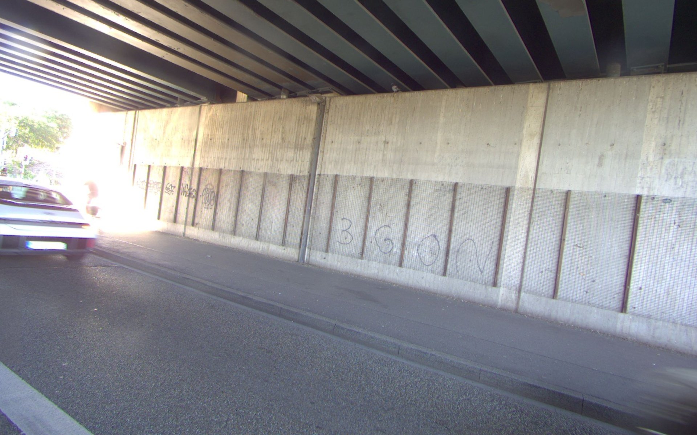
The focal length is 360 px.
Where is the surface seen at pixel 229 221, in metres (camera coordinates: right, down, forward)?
(-3.91, -0.18, 11.58)

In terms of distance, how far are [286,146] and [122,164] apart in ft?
30.0

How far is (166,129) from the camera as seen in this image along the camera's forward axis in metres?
13.7

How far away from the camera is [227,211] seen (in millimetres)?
11626

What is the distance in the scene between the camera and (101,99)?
52.0 ft

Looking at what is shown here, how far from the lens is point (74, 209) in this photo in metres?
6.68

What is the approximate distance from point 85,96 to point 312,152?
13.2m

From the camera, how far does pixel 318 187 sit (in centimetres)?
986

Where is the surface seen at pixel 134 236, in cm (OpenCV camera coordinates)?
(-686, 29, 1142)

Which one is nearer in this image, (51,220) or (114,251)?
(51,220)

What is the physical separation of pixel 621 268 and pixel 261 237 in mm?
8707

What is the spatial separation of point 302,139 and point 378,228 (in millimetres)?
3475

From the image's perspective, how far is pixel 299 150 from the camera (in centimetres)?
1021

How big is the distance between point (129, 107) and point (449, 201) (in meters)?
16.0

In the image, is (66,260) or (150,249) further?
(150,249)

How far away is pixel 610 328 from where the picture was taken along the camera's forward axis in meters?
6.34

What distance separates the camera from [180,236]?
12.9m

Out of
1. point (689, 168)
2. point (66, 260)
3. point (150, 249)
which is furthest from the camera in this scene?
point (150, 249)

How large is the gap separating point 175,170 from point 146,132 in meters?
2.66

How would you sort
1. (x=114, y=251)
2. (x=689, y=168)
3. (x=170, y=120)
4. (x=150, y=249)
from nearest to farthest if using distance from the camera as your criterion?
(x=689, y=168) < (x=114, y=251) < (x=150, y=249) < (x=170, y=120)

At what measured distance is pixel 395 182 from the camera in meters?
8.64

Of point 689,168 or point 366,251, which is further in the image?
point 366,251

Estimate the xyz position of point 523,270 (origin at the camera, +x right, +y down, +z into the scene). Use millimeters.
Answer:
(3446, 836, 7129)
